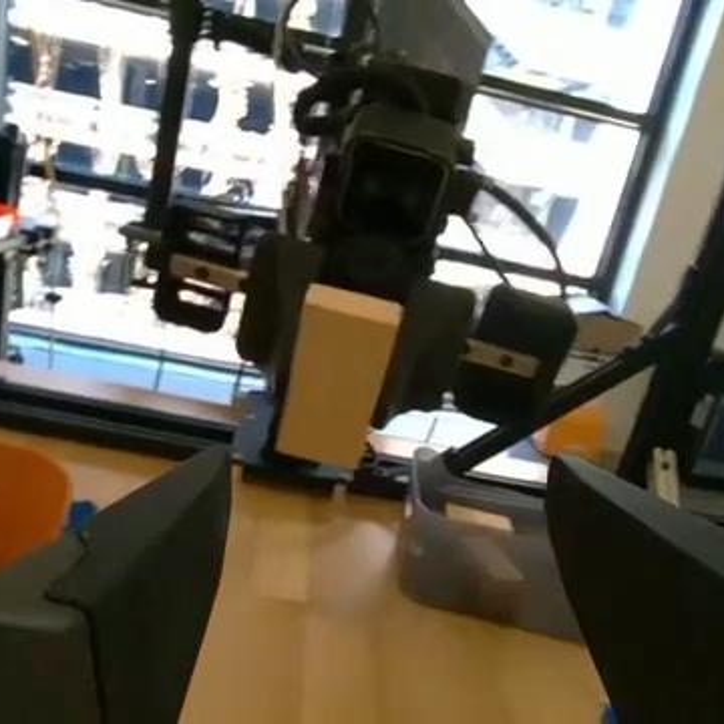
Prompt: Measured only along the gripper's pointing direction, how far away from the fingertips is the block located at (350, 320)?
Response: roughly 5.9 inches

